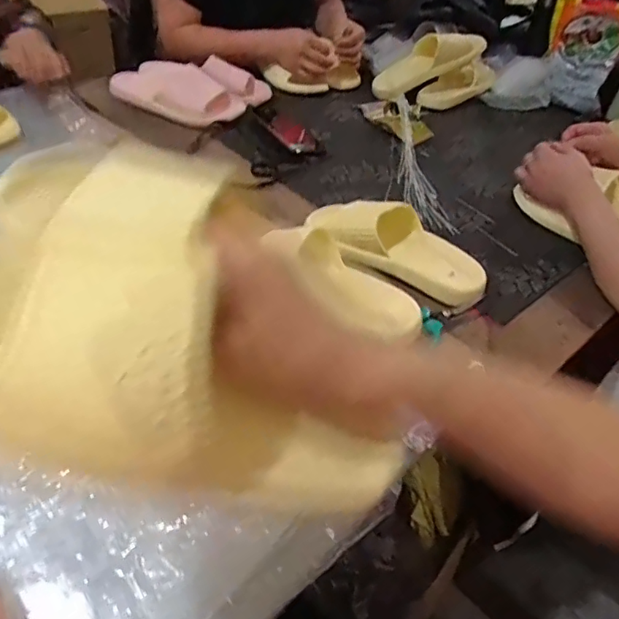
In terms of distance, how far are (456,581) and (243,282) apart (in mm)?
1091

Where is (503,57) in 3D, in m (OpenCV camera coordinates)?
(0.487, -0.633, 1.363)

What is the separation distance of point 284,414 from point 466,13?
132.7 centimetres

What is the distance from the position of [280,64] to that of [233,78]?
0.135 metres

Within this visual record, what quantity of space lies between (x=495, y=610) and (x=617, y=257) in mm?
780

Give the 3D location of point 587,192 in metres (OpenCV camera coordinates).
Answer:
(0.387, -0.163, 0.754)

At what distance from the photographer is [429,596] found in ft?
3.495

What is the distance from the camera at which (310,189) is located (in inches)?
34.34

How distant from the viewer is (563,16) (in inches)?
48.44

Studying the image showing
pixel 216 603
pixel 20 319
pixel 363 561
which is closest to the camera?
pixel 20 319

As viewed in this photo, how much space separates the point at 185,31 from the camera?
112.4 cm

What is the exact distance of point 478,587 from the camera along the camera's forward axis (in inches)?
43.95

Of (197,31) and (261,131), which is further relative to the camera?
(197,31)

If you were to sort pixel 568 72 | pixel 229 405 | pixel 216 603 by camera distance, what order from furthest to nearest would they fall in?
pixel 568 72 > pixel 216 603 > pixel 229 405

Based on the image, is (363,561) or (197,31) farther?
(197,31)

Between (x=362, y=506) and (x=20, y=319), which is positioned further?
(x=362, y=506)

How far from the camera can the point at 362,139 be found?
1.018 m

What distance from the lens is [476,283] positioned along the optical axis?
66.4 cm

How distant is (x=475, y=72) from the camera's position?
3.938 feet

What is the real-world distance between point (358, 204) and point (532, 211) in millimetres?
310

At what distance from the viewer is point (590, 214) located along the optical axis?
746 millimetres

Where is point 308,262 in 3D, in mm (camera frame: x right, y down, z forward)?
(-1, -50, 573)

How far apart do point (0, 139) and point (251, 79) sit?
46.5cm
